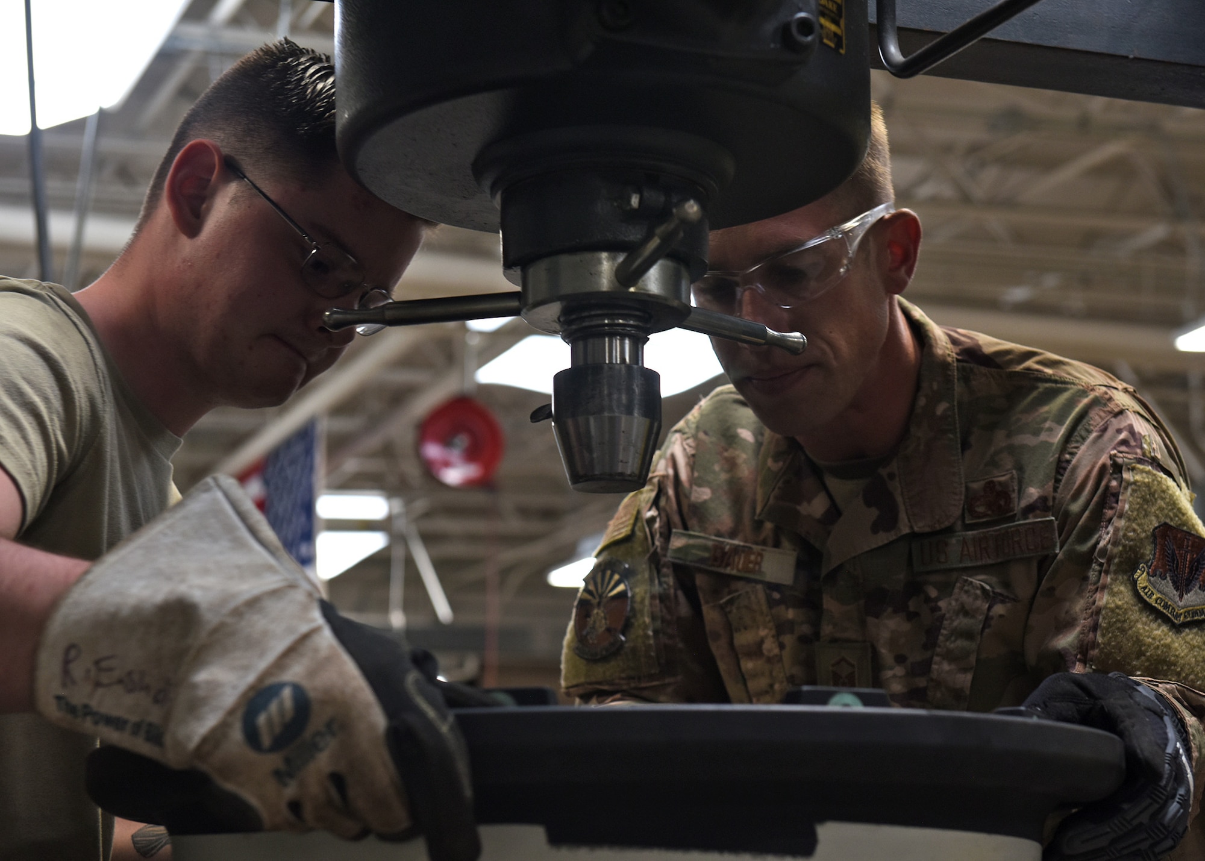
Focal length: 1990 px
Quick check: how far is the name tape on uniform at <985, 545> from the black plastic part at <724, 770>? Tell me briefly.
Best guess: 23.9 in.
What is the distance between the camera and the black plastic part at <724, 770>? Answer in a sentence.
It's about 37.5 in away.
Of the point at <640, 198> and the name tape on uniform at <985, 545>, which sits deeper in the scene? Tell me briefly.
the name tape on uniform at <985, 545>
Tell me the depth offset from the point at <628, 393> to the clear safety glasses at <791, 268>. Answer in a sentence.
The gap is 17.2 in.
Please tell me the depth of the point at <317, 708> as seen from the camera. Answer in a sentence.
The camera is 37.0 in from the point at <317, 708>.
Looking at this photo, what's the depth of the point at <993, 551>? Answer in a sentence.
The camera is 59.1 in from the point at <993, 551>.
